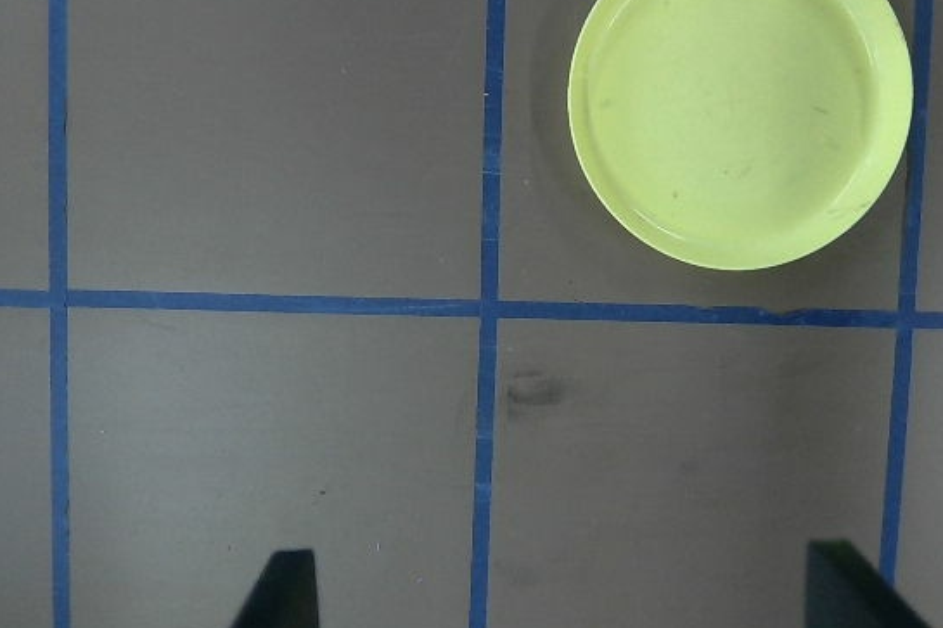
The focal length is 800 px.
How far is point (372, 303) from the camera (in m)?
0.453
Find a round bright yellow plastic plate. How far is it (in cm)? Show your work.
Location: (739, 78)
Edge pixels: (570, 95), (910, 95)
Apparent size = 910 - 570 = 340 px
Actual size ≈ 18.2 cm
Distance = focal length · actual size / apparent size = 800 · 18.2 / 340 = 42.8 cm
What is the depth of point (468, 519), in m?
0.463
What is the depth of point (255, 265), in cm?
45.1
